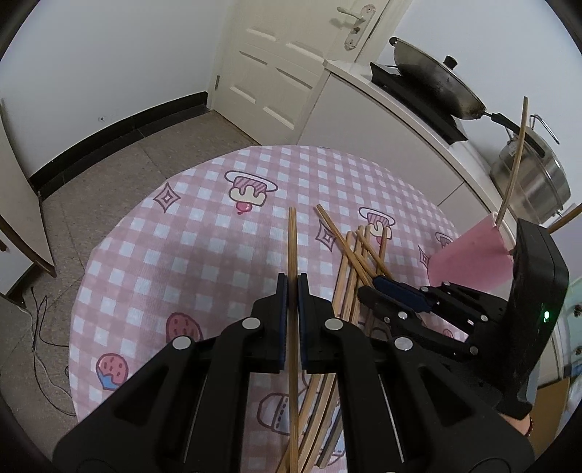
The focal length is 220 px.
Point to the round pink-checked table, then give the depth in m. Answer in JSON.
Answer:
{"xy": [204, 233], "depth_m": 0.172}

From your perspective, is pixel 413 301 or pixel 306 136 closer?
pixel 413 301

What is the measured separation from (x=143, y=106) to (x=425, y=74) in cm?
143.0

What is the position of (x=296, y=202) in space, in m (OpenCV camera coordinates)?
(0.004, -0.022, 0.224)

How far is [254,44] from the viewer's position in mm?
933

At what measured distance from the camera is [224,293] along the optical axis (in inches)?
6.01

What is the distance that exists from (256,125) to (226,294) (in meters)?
1.320

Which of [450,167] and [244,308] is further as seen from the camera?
[450,167]

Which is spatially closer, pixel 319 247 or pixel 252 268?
pixel 252 268

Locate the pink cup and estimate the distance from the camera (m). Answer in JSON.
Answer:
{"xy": [473, 258], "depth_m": 0.177}

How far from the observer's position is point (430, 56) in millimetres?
330

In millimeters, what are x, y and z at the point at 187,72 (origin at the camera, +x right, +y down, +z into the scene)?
(-667, -966, 1075)

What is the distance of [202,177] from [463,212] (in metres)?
0.509

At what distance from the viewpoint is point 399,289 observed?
168mm

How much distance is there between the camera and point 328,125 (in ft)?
1.630

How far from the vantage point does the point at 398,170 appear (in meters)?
0.452

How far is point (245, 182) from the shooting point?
0.216 m

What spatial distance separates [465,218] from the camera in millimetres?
399

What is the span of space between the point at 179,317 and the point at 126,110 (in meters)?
1.404
